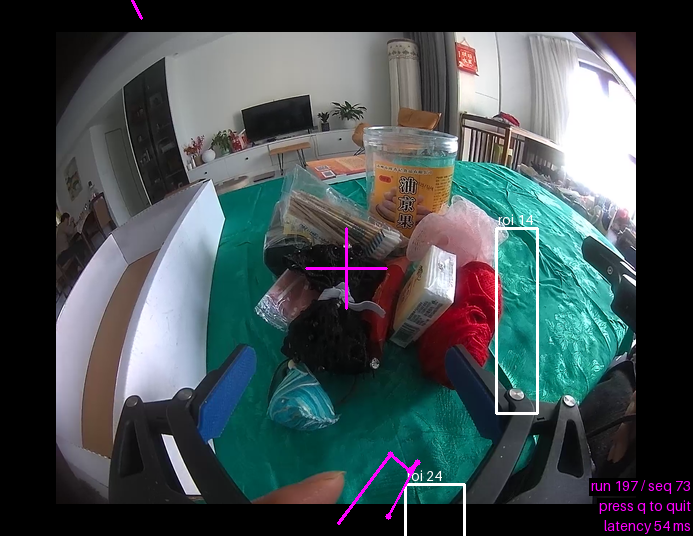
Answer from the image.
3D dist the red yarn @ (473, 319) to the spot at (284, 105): 3585 mm.
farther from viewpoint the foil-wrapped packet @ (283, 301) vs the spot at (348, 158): The spot at (348, 158).
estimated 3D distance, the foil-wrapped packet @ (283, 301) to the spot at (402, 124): 3161 mm.
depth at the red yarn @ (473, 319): 155 mm.
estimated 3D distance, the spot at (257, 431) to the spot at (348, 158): 717 mm.
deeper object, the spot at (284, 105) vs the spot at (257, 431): The spot at (284, 105).
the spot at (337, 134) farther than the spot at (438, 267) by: 2565 mm.
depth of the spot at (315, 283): 195 mm.
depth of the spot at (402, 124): 2411 mm.
